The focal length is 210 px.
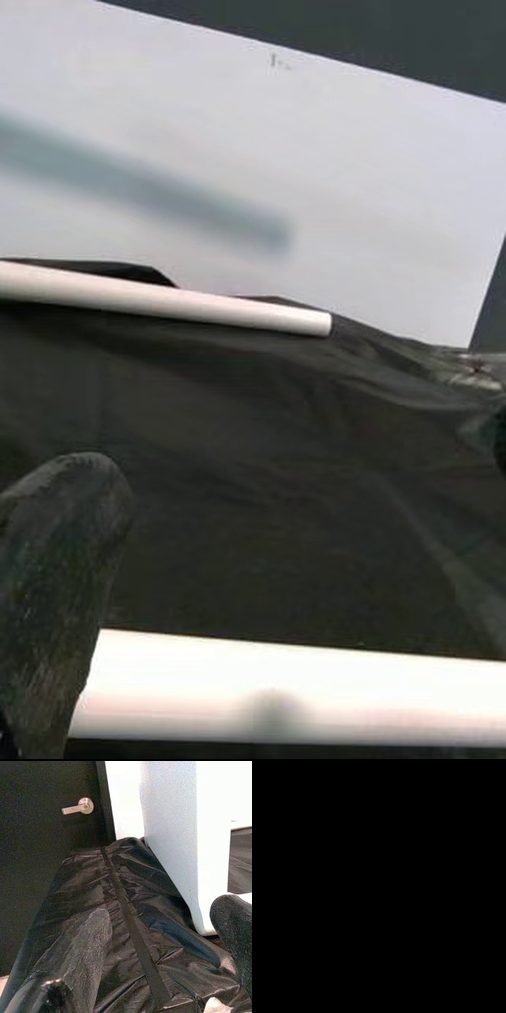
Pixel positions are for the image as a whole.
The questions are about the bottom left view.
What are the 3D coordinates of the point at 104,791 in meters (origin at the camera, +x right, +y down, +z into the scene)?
(-0.084, -0.378, 0.839)

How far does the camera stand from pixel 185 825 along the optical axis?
0.287m

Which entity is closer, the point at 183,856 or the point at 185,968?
the point at 185,968

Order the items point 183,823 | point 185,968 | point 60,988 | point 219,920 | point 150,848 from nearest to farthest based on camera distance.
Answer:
point 60,988 < point 219,920 < point 185,968 < point 183,823 < point 150,848

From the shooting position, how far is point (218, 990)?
172mm

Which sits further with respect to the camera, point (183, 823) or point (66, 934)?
point (183, 823)

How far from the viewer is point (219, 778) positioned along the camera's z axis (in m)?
0.213

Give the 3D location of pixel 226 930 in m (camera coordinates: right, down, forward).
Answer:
(0.043, 0.019, 0.088)

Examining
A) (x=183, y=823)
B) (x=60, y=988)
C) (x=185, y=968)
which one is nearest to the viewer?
(x=60, y=988)

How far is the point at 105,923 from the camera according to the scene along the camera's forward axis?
0.097 meters

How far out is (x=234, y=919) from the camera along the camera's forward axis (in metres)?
0.081

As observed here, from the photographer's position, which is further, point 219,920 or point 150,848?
point 150,848

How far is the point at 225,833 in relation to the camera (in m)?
0.243

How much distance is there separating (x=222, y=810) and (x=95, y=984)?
22.8 centimetres

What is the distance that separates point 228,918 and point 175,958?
5.64 inches

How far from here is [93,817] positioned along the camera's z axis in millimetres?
896

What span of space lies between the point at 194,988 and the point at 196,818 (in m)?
0.184

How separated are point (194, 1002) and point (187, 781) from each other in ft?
0.793

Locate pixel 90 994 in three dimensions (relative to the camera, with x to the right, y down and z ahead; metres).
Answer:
(-0.012, 0.038, 0.075)

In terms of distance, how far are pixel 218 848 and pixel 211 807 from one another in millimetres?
52

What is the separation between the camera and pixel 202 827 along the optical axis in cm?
24.2

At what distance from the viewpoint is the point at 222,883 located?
0.884 feet

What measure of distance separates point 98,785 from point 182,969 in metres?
0.824
